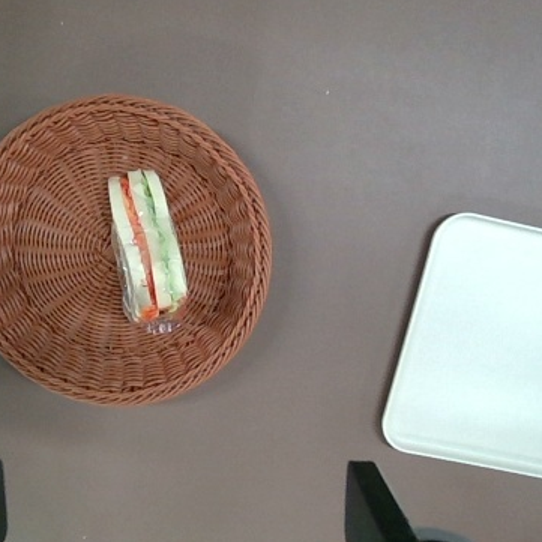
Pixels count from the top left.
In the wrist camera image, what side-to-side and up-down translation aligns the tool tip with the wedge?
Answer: 53mm to the left; 24mm up
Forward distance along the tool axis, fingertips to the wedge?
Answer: About 363mm
